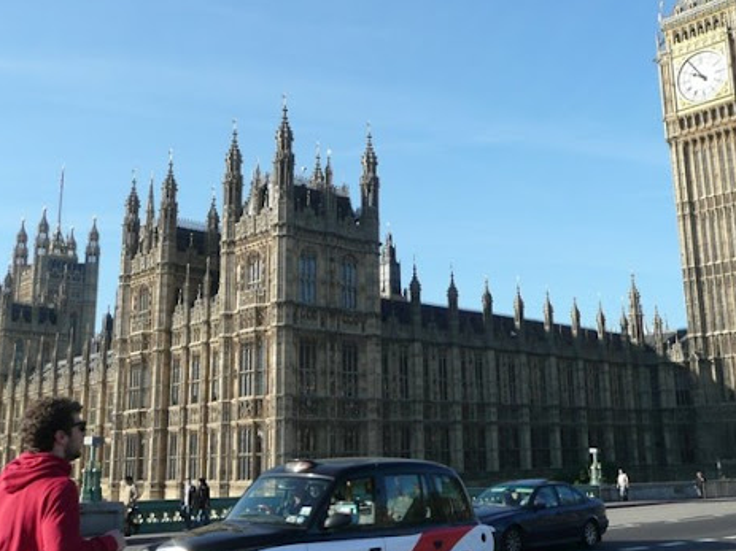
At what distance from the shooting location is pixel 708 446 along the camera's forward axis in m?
68.9

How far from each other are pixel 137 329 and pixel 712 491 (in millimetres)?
36962

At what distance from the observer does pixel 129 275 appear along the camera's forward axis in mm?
54829

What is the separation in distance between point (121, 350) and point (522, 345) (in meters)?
26.7

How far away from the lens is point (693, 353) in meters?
71.2

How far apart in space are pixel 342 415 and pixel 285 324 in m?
5.89

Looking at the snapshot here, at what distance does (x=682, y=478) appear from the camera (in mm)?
68311

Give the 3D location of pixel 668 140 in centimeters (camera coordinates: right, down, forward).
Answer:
(2824, -1267, 7683)

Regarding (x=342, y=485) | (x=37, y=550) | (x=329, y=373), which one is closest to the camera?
(x=37, y=550)

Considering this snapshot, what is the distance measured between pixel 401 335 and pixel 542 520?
3127cm

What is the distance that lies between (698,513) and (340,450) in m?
17.9

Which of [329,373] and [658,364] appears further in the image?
[658,364]

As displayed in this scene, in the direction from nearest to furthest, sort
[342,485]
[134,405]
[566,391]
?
[342,485] < [134,405] < [566,391]

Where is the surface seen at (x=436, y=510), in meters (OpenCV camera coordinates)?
(0.96, 3.27, 11.82)

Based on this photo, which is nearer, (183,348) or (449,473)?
(449,473)

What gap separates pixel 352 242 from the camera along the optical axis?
46.5m

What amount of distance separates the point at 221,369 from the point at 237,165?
11959mm

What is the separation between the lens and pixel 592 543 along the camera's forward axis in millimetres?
20470

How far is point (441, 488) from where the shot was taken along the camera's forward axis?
12069 mm

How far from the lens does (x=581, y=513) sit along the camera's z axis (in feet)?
65.7

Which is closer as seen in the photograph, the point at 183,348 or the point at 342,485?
the point at 342,485

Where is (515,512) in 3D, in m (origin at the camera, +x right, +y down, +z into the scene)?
(3.28, 5.23, 18.67)

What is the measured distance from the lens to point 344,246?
151 feet
